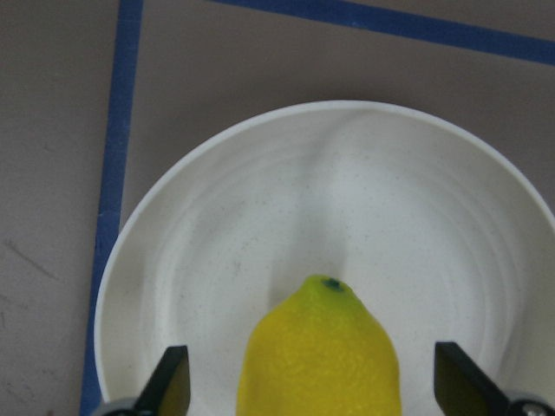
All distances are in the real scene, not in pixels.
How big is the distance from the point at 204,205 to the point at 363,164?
70 millimetres

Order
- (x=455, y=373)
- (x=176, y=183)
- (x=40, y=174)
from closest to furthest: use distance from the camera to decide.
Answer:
(x=455, y=373) < (x=176, y=183) < (x=40, y=174)

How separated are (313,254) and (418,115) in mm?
73

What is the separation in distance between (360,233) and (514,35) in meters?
0.106

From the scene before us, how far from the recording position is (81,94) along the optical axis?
0.569 feet

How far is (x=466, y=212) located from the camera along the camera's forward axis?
0.568ft

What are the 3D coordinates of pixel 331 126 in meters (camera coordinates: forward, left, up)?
(0.158, -0.021, 0.032)

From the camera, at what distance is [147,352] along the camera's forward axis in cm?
17.9

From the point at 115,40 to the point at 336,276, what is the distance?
139mm

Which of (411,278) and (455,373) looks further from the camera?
(411,278)

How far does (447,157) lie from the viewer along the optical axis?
16.2 cm

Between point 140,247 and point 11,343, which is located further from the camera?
point 11,343

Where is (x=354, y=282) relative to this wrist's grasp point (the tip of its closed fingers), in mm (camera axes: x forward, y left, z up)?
(23, -22, 24)

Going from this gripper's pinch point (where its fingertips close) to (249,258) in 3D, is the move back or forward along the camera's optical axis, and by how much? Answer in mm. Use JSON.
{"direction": "forward", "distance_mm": 20}

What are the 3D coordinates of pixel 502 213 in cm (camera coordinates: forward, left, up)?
(16.8, -9.3, -0.2)

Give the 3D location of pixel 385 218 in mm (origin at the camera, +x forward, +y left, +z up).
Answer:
(178, -47, -5)

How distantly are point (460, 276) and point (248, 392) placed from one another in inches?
4.19

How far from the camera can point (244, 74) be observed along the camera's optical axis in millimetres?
172

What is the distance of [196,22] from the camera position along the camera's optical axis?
169 millimetres

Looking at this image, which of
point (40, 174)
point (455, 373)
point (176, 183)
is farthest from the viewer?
point (40, 174)

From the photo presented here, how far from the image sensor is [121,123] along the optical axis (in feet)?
0.575

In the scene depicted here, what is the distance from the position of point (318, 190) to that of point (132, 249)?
8.1cm

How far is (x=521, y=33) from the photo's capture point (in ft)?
0.557

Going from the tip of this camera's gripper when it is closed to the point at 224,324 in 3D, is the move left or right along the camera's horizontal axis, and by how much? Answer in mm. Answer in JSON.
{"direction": "left", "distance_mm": 37}

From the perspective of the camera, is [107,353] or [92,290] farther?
[92,290]

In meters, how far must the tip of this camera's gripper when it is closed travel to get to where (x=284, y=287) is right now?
0.033

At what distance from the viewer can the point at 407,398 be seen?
19.2 cm
